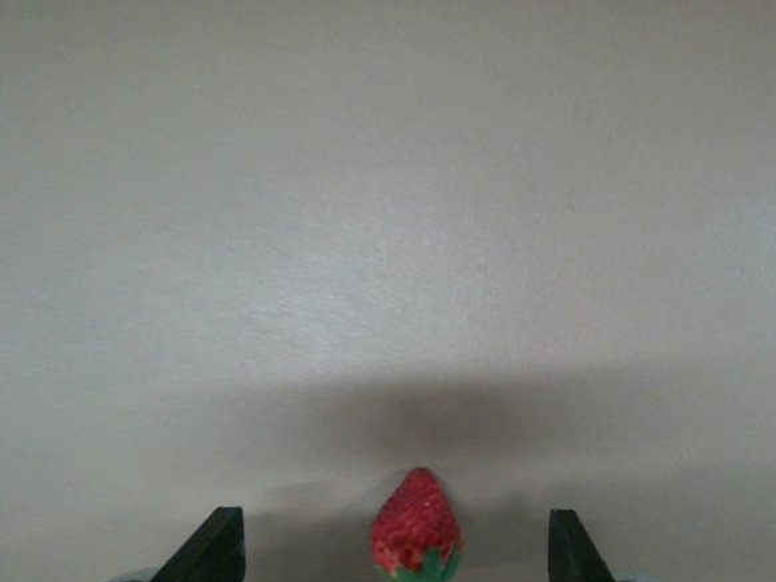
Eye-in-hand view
To center the red strawberry seen at (415, 536) on the gripper's axis, what sideways and vertical motion is required? Give it in centimeters. 0.6 right / 0.3 down
Say the depth of the red strawberry seen at (415, 536). Give it in centimeters. Number only. 16.0
